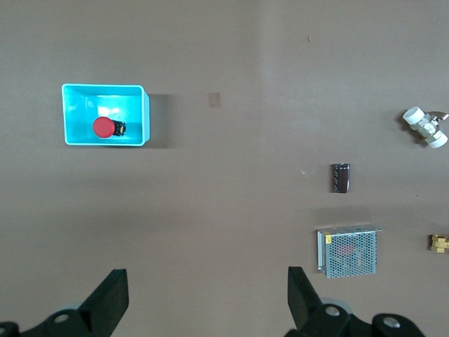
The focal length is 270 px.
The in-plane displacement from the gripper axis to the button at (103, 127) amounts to 212 mm to the left and 113 mm up.
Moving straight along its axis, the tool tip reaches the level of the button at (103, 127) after 334 mm.
